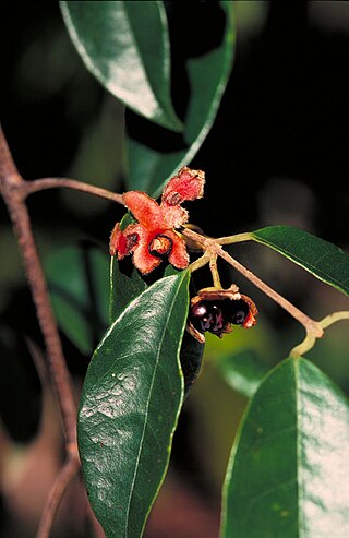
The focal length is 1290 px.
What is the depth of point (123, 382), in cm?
31.0
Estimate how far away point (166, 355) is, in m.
0.306
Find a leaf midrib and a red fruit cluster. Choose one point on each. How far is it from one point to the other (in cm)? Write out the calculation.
Leaf midrib: pixel (146, 411), depth ≈ 30.4 cm
Red fruit cluster: pixel (158, 224), depth ≈ 32.7 cm
Offset in the image plane ≈ 4.5 cm
Depth offset = 32.7 − 30.4 = 2.3 cm
Distance = √(offset in the image plane² + depth offset²) = √(4.5² + 2.3²) = 5.1 cm
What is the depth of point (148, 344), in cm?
31.2
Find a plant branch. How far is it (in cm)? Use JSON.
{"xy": [256, 282], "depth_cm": 31.3}
